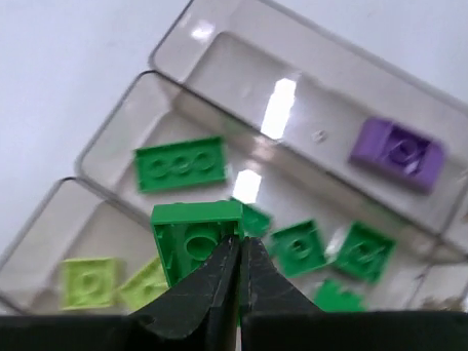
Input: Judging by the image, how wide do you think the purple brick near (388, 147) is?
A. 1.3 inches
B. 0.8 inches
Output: A. 1.3 inches
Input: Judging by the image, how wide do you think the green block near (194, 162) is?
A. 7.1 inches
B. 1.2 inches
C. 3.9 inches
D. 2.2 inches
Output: B. 1.2 inches
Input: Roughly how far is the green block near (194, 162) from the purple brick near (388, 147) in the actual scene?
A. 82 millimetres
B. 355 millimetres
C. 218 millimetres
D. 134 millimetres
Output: D. 134 millimetres
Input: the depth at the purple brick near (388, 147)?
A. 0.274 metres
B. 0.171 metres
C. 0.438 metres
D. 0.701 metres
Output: A. 0.274 metres
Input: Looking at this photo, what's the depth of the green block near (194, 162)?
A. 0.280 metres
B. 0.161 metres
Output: A. 0.280 metres
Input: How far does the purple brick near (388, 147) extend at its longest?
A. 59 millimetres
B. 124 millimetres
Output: A. 59 millimetres
